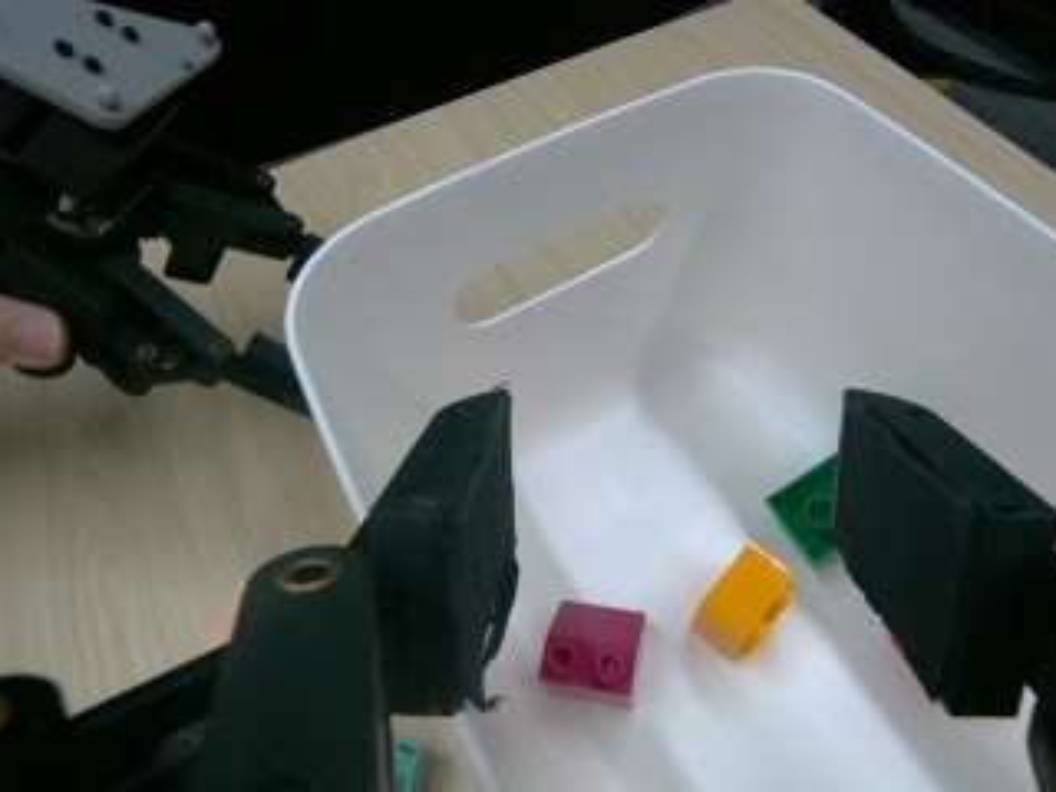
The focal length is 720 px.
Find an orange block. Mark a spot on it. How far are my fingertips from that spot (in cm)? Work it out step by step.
Where the fingertips would meet: at (669, 437), depth ≈ 11.2 cm
Orange block: at (747, 598), depth ≈ 24.9 cm
Ahead = object depth − fingertip depth = 24.9 − 11.2 = 13.7 cm
Right of the fingertips ≈ 3.8 cm
Down from the fingertips ≈ 6.4 cm
Straight-line distance = √(ahead² + right² + down²) = √(13.7² + 3.8² + 6.4²) = 15.6 cm
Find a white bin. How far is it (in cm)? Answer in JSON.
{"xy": [833, 272], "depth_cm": 25.9}
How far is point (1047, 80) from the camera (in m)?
1.449
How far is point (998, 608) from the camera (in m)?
0.071
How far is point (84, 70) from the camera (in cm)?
20.0
